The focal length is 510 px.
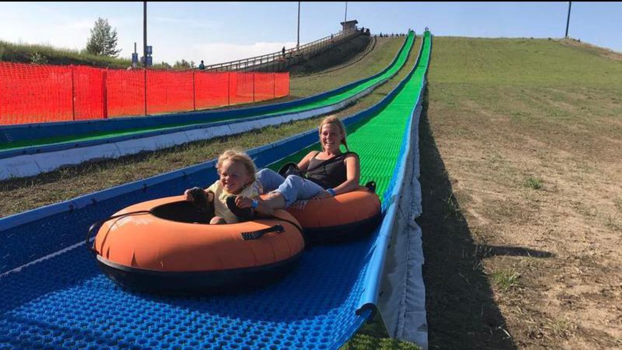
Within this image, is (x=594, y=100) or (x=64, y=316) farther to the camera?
(x=594, y=100)

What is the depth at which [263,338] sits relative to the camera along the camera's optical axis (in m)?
2.46

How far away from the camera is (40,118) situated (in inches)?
394

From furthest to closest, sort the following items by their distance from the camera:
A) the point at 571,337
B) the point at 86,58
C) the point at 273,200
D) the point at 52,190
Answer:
the point at 86,58, the point at 52,190, the point at 273,200, the point at 571,337

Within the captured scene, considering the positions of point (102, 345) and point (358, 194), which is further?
point (358, 194)

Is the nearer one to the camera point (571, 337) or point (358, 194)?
point (571, 337)

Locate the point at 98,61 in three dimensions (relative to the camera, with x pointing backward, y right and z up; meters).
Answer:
(-26.62, -11.07, 5.88)

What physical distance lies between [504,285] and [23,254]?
10.2 feet

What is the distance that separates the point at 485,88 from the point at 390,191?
2105 cm

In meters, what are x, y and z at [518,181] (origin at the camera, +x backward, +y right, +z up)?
(-6.75, 2.74, -0.09)

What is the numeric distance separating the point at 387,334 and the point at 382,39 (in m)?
52.9

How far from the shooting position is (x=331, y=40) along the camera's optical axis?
4606 cm

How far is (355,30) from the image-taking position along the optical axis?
2117 inches

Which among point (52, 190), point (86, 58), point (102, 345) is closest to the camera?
point (102, 345)

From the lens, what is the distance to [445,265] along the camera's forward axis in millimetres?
3736

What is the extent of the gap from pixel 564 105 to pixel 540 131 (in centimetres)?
754

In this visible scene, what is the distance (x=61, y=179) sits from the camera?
597cm

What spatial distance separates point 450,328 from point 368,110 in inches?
444

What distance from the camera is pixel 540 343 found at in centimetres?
271

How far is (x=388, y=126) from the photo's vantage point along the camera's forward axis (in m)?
11.6

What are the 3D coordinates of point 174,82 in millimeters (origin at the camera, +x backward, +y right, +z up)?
(-14953, -3991, 2711)

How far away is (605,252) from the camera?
413 centimetres

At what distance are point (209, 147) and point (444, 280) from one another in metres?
5.88
